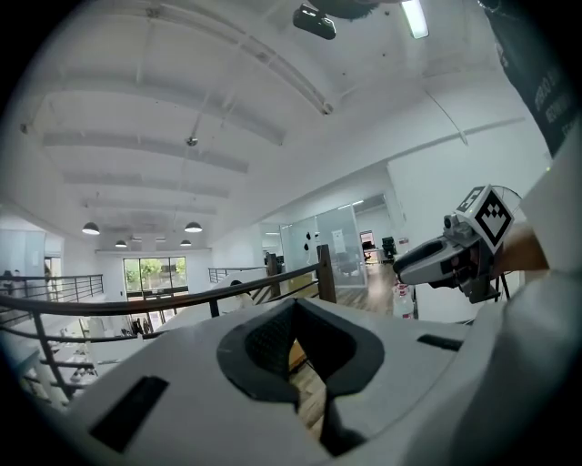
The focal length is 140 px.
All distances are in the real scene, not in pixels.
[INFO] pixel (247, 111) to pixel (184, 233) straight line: 6.23 meters
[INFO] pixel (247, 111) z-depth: 1.98 meters
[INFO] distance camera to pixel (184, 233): 5.69 meters
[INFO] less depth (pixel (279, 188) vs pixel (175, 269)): Pixel (279, 188)
